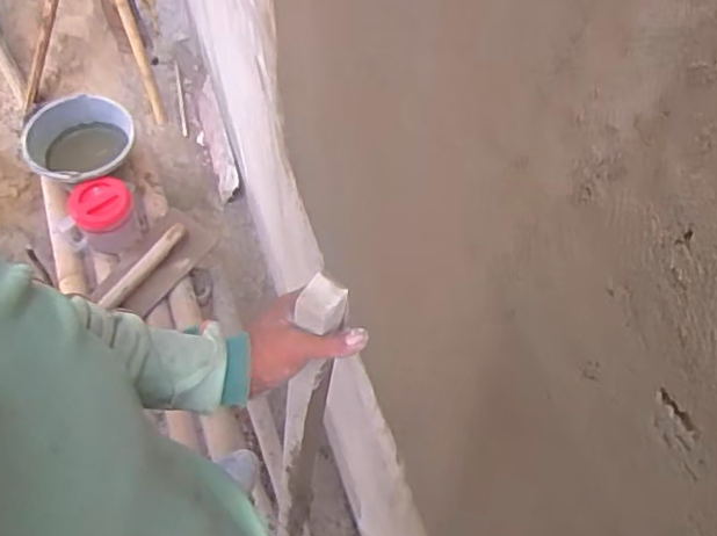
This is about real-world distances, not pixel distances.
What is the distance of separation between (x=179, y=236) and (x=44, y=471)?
1.41 meters

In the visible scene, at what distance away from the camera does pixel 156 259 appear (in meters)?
1.64

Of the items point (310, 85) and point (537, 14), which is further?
point (310, 85)

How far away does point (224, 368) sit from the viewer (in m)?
0.59

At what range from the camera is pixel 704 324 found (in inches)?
14.64

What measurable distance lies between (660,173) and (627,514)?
28.6cm

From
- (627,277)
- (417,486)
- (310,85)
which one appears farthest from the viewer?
(417,486)

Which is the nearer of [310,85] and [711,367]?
[711,367]

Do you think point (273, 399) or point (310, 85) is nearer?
point (310, 85)

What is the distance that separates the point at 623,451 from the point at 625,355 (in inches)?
3.58

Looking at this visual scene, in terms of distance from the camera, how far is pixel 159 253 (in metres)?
1.64

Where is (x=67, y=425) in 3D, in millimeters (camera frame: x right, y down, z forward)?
(-121, 65, 287)

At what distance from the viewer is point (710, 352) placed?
1.223 feet

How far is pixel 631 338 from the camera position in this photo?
452 mm

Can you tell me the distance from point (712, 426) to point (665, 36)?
0.22m

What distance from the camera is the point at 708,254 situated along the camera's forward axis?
0.35m

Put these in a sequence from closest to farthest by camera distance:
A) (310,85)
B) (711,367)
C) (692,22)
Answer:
(692,22) → (711,367) → (310,85)

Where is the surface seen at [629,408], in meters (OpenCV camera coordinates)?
(0.189, 0.098, 0.480)

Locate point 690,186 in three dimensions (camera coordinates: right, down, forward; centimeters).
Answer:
(17.0, -4.2, 35.2)

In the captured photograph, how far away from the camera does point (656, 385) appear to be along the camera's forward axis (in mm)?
441

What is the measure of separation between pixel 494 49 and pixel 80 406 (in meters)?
0.39

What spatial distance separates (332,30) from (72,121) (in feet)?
3.08

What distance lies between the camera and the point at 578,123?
0.44 metres
